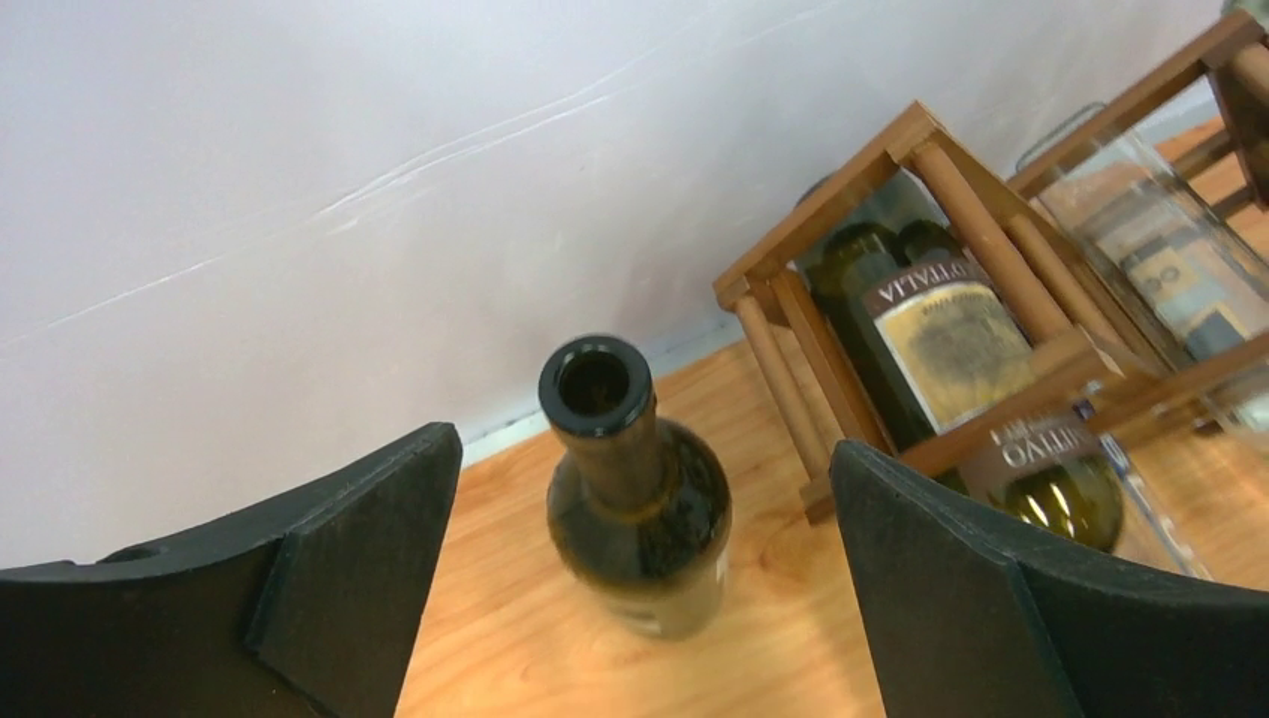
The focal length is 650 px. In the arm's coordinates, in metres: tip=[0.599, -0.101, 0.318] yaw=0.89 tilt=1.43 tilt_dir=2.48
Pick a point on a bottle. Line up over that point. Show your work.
Bottle: pixel (636, 494)
Where the gripper would land: (678, 567)
Error right in the picture ≈ -0.010 m
Error up in the picture ≈ 0.011 m
Picture right, in the arm's axes = (cos(yaw), sin(yaw)) = (cos(0.89), sin(0.89)) = (0.629, 0.777)
Picture up, in the arm's axes = (-sin(yaw), cos(yaw)) = (-0.777, 0.629)
Move = error right · picture right + error up · picture up = -0.010 · (0.629, 0.777) + 0.011 · (-0.777, 0.629) = (-0.015, -0.001) m
New position = tip + move = (0.599, -0.101) + (-0.015, -0.001) = (0.584, -0.102) m
Length of the move = √((-0.015)² + (-0.001)²) = 0.015 m
Lined up before moving (within 0.02 m)? 0.015 < 0.02, so yes
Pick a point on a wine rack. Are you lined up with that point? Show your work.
Wine rack: pixel (1099, 365)
Where the gripper would land: (678, 567)
Error right in the picture ≈ 0.138 m
Error up in the picture ≈ 0.047 m
Picture right, in the arm's axes = (cos(yaw), sin(yaw)) = (cos(0.89), sin(0.89)) = (0.629, 0.777)
Picture up, in the arm's axes = (-sin(yaw), cos(yaw)) = (-0.777, 0.629)
Move = error right · picture right + error up · picture up = 0.138 · (0.629, 0.777) + 0.047 · (-0.777, 0.629) = (0.050, 0.137) m
New position = tip + move = (0.599, -0.101) + (0.050, 0.137) = (0.649, 0.036) m
Length of the move = √(0.050² + 0.137²) = 0.146 m
Lined up (within 0.02 m)? 0.146 ≥ 0.02, so no
